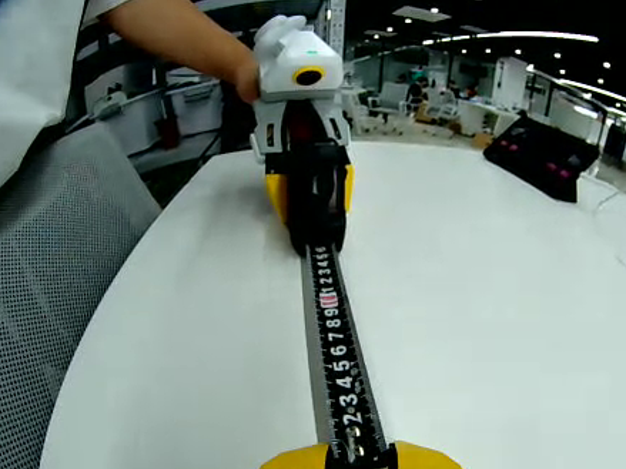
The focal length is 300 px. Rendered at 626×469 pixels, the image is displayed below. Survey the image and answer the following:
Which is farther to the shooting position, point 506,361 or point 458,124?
point 458,124

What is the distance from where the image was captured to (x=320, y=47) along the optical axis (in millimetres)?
249

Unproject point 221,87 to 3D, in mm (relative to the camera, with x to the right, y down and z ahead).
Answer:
(-426, -673, 1213)

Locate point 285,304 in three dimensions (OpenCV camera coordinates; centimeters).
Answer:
(-2.0, 4.8, 20.7)

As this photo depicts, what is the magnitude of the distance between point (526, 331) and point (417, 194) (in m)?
0.24

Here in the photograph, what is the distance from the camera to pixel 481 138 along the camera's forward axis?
3648 mm

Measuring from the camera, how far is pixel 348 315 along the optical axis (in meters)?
0.17

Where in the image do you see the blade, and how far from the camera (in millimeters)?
[337, 358], 148 millimeters

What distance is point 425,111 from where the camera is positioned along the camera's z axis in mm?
4545

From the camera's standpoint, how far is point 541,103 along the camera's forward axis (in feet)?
12.97

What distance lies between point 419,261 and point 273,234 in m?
0.14

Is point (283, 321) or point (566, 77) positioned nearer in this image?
point (283, 321)

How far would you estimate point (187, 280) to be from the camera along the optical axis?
9.47 inches

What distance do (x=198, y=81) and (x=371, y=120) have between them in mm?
3910

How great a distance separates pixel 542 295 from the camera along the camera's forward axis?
0.20 metres

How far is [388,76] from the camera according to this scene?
498.8 centimetres

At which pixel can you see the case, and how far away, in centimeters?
(313, 194), 23.4 centimeters

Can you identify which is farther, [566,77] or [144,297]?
[566,77]
